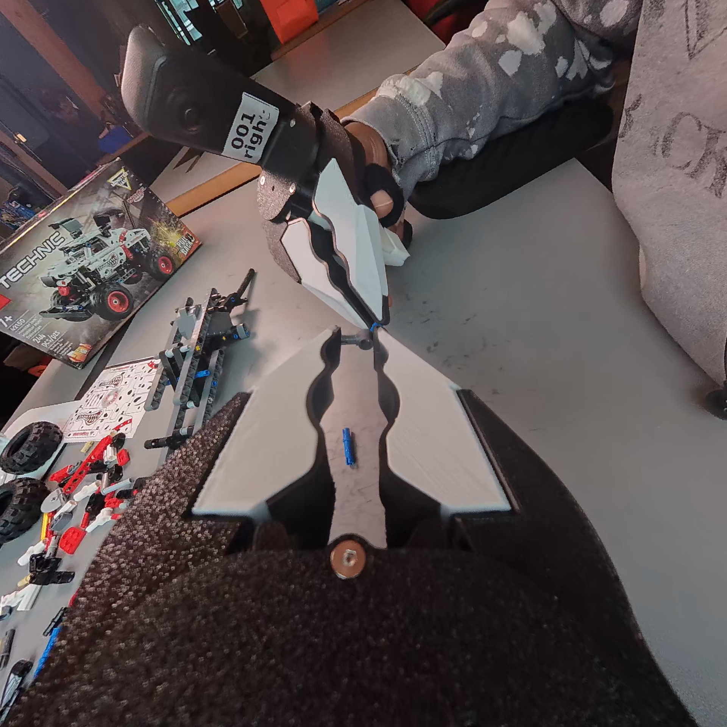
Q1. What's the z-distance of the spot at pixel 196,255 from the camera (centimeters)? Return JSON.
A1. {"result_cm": 50.4}

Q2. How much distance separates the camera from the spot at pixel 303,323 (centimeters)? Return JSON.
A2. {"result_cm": 29.3}

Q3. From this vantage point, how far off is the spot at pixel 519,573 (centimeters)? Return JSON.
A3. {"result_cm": 5.3}

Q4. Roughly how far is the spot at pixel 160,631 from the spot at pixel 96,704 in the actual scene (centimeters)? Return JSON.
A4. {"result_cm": 0.8}

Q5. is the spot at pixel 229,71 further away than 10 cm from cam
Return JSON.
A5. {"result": true}

